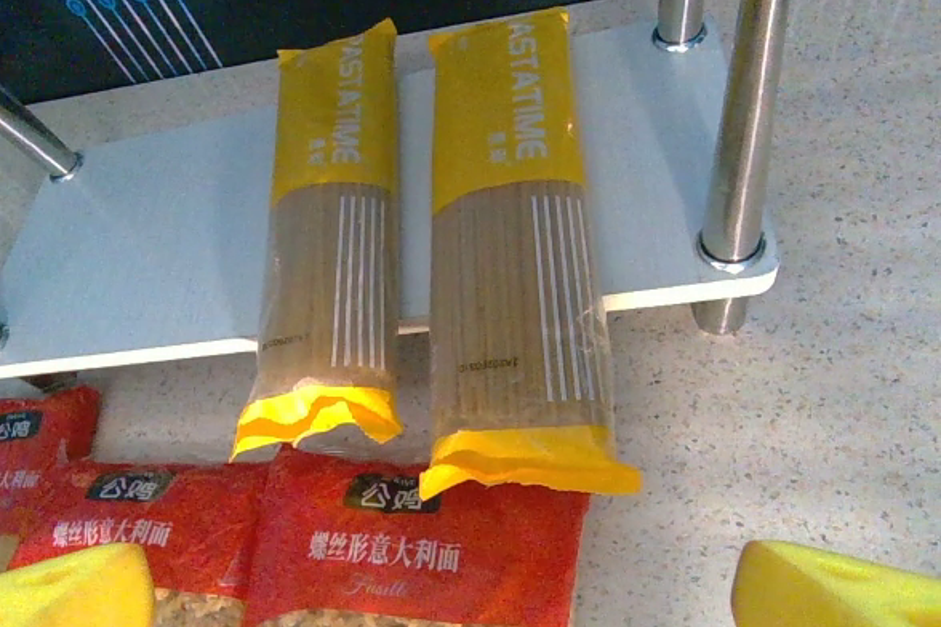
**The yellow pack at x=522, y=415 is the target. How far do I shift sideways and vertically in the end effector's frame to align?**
1.4 in to the right, 2.6 in down

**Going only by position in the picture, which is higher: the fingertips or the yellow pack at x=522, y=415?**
The yellow pack at x=522, y=415

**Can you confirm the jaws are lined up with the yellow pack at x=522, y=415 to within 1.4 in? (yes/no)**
No

